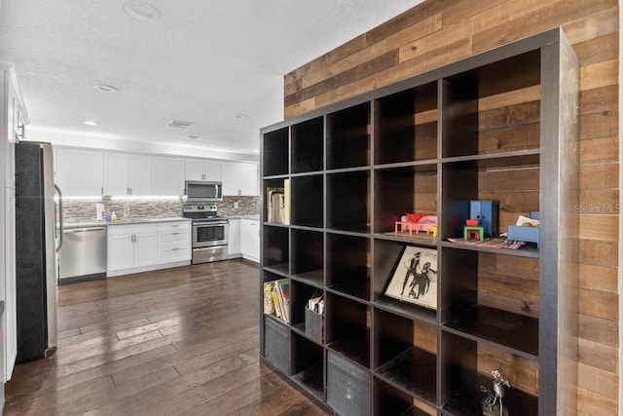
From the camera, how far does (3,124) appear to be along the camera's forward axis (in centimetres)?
207

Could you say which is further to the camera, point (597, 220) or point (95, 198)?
point (95, 198)

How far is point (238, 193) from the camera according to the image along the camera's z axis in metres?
7.04

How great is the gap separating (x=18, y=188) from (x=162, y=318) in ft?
6.04

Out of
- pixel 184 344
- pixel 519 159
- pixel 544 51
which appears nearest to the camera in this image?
pixel 544 51

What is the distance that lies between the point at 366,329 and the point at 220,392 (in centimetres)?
114

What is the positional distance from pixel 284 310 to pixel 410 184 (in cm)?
131

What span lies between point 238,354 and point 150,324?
1234 millimetres

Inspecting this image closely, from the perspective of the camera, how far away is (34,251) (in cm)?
261

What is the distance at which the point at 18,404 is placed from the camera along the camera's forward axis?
2027mm

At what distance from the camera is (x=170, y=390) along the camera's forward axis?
2176 mm

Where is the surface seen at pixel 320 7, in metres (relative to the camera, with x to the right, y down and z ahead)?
(0.05, -1.14, 1.73)

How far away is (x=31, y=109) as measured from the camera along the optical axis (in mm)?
3578

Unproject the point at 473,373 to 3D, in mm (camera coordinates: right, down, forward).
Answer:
(810, 827, 1517)

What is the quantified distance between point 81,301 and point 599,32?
535 cm

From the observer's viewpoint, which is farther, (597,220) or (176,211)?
(176,211)

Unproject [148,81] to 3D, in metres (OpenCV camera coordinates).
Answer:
(-1.50, -1.17, 2.80)

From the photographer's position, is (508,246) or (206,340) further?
(206,340)

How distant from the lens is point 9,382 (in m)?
2.29

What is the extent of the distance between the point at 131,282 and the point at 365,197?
4.52 metres

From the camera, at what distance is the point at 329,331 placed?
1.91 meters

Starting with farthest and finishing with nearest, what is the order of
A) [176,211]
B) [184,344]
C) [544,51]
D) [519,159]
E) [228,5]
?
[176,211] > [184,344] > [228,5] > [519,159] > [544,51]

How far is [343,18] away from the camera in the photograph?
1837 millimetres
